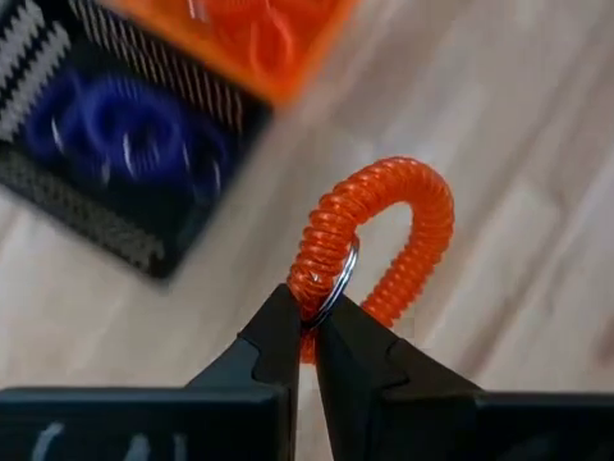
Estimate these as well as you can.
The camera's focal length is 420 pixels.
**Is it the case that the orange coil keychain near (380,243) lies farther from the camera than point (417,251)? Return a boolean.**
True

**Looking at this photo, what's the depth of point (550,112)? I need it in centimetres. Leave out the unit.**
27.9

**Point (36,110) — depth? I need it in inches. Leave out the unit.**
9.7

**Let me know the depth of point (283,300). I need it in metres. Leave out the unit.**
0.094

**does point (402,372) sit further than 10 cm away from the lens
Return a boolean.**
False

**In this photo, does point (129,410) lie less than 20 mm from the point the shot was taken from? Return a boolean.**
False

